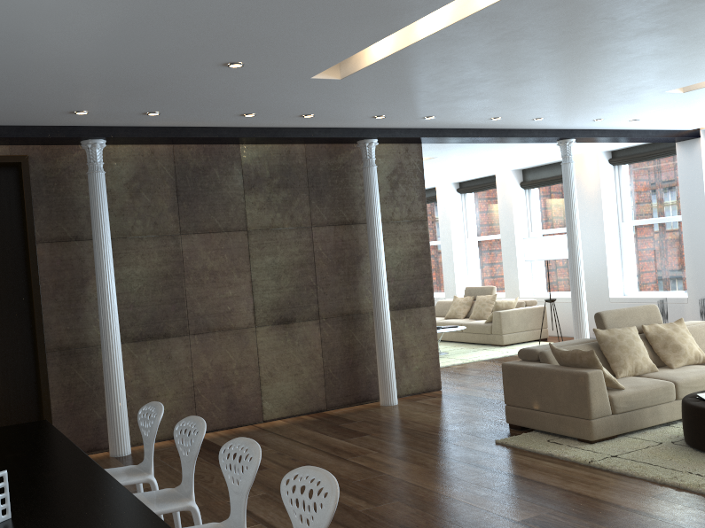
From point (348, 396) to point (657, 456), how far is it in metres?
3.64

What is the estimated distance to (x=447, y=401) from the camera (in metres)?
8.53

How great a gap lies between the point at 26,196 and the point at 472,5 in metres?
4.44

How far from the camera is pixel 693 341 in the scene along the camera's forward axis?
24.6ft

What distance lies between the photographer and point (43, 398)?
7.02 metres

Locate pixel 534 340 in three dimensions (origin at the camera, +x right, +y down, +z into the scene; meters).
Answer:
(3.03, 1.28, 13.28)

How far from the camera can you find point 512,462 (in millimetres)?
5928

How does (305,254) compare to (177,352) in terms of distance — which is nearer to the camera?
(177,352)

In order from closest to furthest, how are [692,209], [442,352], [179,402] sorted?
[179,402]
[692,209]
[442,352]

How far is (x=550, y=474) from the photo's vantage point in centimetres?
556

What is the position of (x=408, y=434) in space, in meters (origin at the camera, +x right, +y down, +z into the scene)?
(0.50, 1.54, 7.11)

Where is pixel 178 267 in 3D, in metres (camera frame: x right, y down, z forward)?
(-1.72, 0.04, 7.72)

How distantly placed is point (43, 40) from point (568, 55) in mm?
3717

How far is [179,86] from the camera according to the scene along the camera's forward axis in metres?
5.76

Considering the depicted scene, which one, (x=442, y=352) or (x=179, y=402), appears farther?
(x=442, y=352)

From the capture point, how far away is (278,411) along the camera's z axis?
8.20 metres

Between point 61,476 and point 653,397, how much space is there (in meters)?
4.84

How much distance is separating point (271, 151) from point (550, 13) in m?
4.02

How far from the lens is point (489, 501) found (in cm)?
505

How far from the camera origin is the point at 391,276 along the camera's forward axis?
8.98 meters

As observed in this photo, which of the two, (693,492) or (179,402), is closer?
(693,492)

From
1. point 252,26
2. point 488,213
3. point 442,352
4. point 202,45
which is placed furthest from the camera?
point 488,213

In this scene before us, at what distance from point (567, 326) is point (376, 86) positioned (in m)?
8.27
